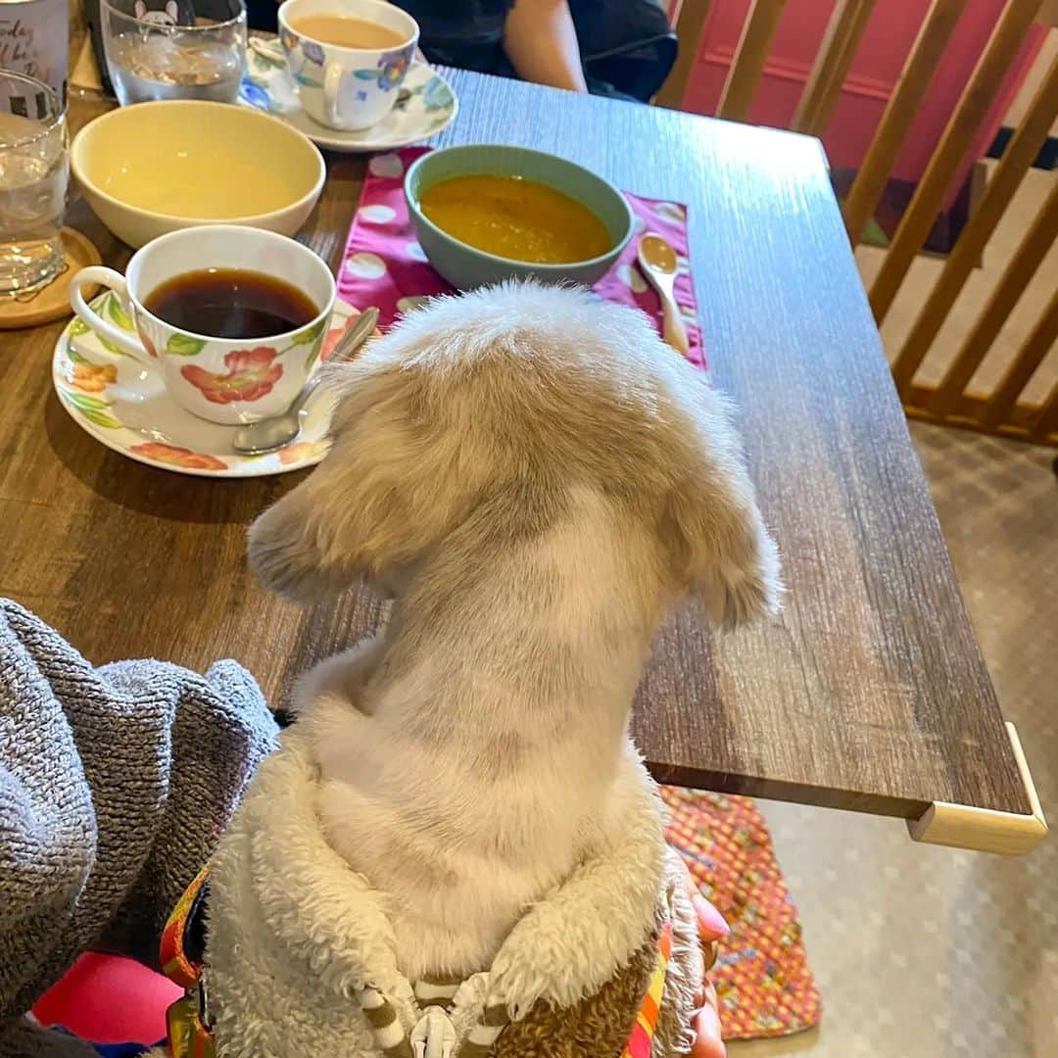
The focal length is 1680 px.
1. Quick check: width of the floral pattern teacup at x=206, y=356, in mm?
roughly 90 millimeters
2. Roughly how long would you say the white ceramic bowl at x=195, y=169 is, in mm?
roughly 142 millimeters
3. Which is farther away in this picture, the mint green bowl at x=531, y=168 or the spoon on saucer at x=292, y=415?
the mint green bowl
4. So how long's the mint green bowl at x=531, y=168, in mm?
roughly 123 millimeters
